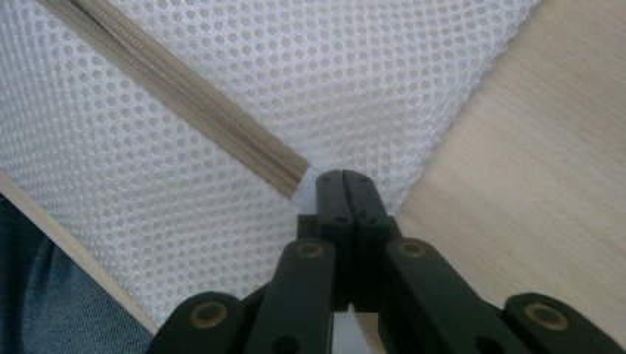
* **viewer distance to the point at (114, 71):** 11 cm
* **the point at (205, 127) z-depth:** 11 cm
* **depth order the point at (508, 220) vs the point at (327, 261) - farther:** the point at (508, 220)
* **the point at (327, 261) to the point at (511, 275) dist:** 8 cm
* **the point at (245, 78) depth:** 11 cm
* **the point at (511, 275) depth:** 11 cm
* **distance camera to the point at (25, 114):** 12 cm
